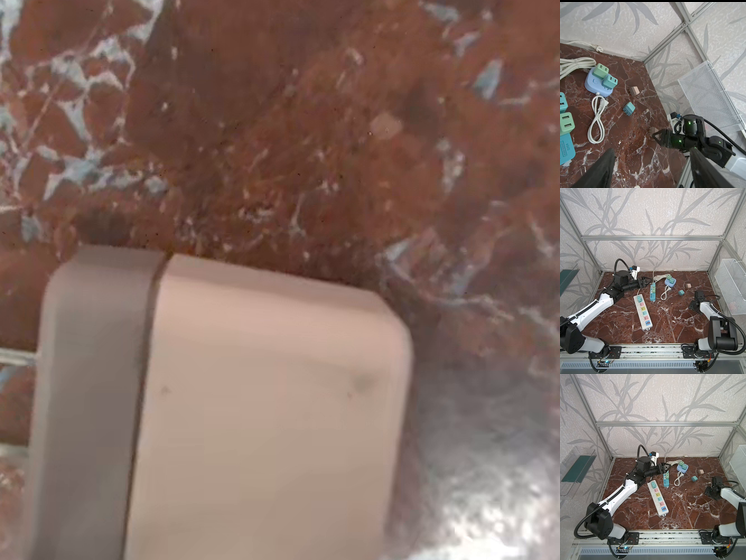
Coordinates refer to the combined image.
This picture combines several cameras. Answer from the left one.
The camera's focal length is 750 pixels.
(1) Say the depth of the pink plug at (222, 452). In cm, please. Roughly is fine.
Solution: ~10 centimeters.
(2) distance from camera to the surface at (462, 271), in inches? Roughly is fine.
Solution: ~5 inches.
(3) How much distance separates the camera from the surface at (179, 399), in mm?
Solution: ~98 millimeters.
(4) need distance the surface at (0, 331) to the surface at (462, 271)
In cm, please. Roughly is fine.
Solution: ~7 centimeters.
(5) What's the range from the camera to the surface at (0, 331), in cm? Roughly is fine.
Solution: ~12 centimeters.
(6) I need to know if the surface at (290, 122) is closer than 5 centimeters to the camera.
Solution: No.
